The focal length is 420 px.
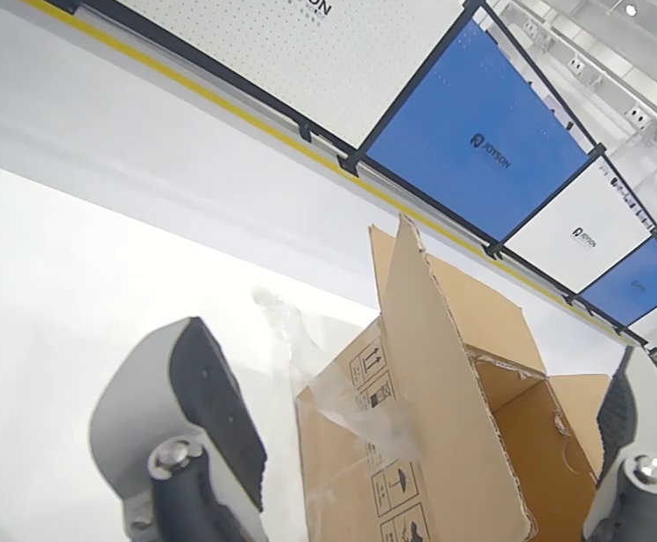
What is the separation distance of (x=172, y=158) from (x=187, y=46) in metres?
0.790

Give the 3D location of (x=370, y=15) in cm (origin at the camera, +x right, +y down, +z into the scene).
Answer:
(20.7, -125.9, 221.8)

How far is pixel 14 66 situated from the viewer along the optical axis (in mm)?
1626

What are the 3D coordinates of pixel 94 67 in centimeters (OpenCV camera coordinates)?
(-89.3, -77.3, 188.4)

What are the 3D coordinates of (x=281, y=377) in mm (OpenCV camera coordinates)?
(-54, 124, 492)

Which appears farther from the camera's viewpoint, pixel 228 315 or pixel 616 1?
pixel 616 1

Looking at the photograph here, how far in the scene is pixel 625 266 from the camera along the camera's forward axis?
3701 millimetres

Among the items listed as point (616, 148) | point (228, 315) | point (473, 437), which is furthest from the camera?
point (616, 148)

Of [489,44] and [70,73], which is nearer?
[70,73]

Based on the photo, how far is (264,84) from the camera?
239.7 centimetres

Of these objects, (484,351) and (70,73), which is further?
(70,73)

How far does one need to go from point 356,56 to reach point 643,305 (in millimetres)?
4203

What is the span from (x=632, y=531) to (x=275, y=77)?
255.9 centimetres

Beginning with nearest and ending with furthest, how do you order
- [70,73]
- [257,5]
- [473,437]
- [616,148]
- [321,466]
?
1. [473,437]
2. [321,466]
3. [70,73]
4. [257,5]
5. [616,148]

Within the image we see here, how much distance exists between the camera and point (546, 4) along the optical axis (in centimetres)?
622.5

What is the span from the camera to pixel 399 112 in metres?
2.558

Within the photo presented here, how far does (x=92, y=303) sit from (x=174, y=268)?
0.103 metres

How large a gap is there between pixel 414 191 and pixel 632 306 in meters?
3.269

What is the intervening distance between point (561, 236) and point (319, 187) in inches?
89.63

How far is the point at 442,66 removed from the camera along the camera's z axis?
240.1 centimetres

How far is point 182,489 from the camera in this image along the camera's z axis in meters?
0.077

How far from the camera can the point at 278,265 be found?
5.670ft

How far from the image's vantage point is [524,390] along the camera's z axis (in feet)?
1.774
